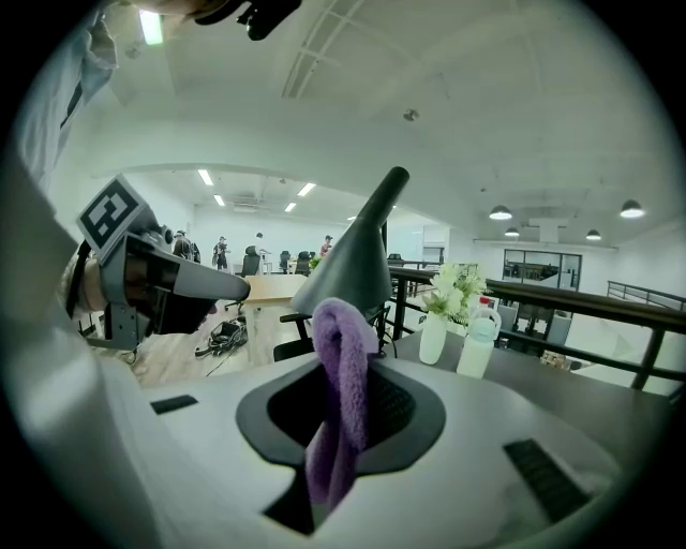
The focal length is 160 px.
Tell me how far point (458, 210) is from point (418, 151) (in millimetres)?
2342

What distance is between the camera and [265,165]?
68.46 inches

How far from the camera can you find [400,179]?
10.60 inches

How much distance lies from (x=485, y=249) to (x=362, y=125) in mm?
6551

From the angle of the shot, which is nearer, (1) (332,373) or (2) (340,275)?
(1) (332,373)

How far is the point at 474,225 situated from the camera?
15.456 ft

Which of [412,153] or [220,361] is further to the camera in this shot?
[412,153]

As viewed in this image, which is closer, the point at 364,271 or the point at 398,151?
the point at 364,271

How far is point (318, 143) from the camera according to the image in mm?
1973

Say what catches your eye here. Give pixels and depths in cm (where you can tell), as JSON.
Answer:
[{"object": "lamp", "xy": [353, 268], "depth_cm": 20.9}, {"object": "cloth", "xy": [341, 397]}]

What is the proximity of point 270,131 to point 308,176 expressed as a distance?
830 millimetres

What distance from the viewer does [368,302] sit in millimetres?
193

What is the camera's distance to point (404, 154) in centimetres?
254.5

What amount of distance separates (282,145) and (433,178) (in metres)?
3.10

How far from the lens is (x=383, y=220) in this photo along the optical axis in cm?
25.1

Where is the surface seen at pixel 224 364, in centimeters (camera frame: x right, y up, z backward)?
(-117.6, -92.5, -124.1)

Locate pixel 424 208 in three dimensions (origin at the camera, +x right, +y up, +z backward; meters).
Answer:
(1.864, 1.421, -3.351)

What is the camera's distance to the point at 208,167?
4.786ft
